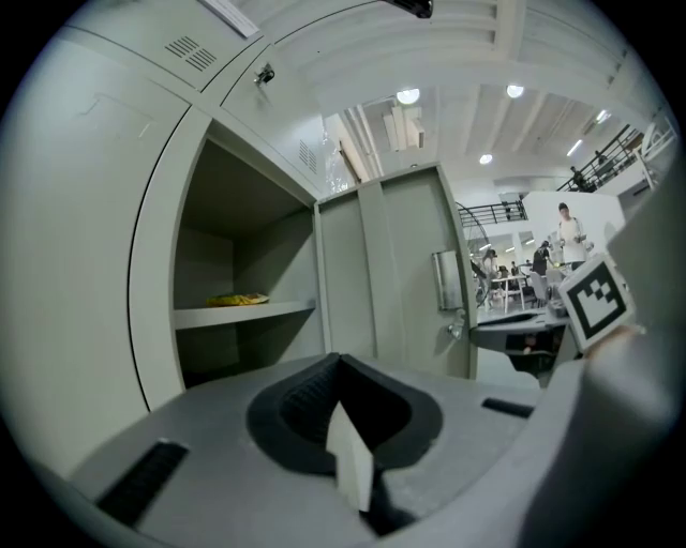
- Pixel (x=284, y=277) closer than 20 cm to the lens? Return a boolean.
= false
- Quick one: pixel (x=334, y=149) or pixel (x=358, y=128), which is farther out from the camera?
= pixel (x=358, y=128)
- How far is the shelf @ (x=244, y=313) from me, looking through this camera in cm?
= 20
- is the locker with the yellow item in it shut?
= No, its door is open.
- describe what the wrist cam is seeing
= The gripper is in front of a bank of pale grey lockers, one of them open with a small yellow item on its inner shelf. Behind the open door is a bright, high-ceilinged workspace with several people, tables and an upper railing. A black and white square marker is visible on the right.
- is pixel (x=277, y=172) behind pixel (x=349, y=311) depth-wise
Return a boolean.
= false
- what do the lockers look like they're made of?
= Painted metal, by the look of it
